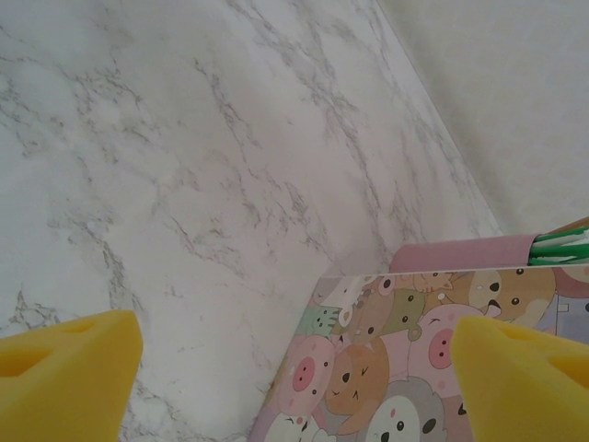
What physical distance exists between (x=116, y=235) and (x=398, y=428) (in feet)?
0.75

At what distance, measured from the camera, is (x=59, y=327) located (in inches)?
3.16

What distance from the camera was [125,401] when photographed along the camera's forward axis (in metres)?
0.09

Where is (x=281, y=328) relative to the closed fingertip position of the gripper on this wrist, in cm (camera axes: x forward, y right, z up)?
(24.3, -1.2, -7.2)

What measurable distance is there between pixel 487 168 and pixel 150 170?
1.892 feet

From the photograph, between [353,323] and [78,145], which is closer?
[78,145]

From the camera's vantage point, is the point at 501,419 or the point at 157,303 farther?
the point at 157,303

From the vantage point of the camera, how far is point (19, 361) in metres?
0.07

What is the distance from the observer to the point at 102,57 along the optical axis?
0.27 meters

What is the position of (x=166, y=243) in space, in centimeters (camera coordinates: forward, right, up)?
(28.3, -10.0, -1.8)

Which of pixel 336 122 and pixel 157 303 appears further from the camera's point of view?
pixel 336 122

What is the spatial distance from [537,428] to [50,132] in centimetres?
29.4

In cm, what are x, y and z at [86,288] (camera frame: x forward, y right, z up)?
(24.5, -14.2, -4.7)

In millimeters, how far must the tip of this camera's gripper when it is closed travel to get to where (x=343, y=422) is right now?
187

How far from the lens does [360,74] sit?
18.39 inches

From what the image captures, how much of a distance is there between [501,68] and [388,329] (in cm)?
44.9

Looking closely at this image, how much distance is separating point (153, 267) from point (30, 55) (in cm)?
16.8

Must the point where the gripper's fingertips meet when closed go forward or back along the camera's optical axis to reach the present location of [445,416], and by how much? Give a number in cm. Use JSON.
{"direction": "forward", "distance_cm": 10.2}

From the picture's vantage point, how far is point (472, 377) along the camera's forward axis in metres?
0.08

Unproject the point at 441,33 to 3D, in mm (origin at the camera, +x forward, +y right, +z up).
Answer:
(525, 219, 275)

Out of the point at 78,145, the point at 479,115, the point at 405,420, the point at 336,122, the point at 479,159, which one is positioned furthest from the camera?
the point at 479,159

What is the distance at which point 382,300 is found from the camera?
0.29 metres

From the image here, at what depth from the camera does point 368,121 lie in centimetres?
46.3

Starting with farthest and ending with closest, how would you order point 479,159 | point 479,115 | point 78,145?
point 479,159 → point 479,115 → point 78,145

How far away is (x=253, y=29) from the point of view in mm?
367

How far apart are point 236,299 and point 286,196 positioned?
11.5cm

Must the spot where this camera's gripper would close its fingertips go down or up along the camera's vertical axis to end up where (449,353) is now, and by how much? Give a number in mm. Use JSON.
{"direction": "down", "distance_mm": 52}
